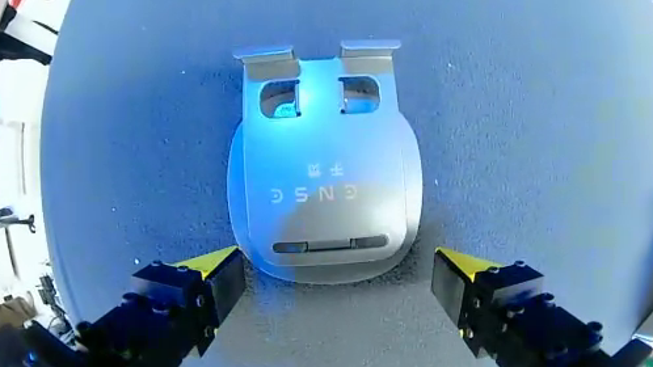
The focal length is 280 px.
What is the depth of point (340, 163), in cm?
9.9
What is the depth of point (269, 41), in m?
0.120
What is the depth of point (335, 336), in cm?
11.1
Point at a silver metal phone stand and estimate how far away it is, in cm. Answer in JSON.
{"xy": [325, 174], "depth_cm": 9.8}
